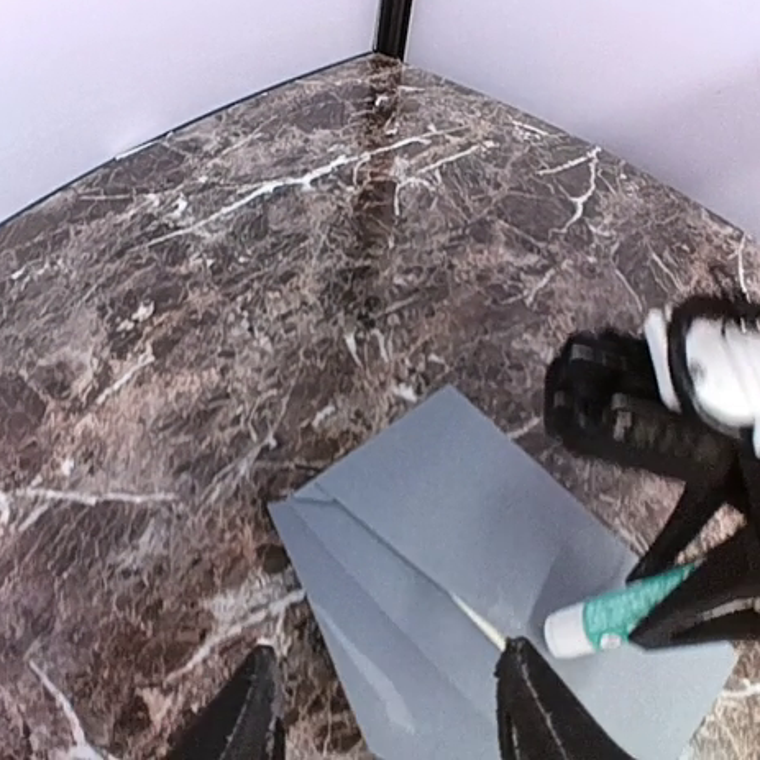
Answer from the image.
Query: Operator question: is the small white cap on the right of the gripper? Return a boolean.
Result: True
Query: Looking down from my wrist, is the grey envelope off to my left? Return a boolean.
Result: False
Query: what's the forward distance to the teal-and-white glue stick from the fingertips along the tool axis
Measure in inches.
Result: 3.0 in
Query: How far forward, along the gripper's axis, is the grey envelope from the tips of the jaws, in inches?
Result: 5.9 in
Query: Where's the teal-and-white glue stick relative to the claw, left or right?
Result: Right
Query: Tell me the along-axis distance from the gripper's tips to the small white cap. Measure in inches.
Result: 3.4 in
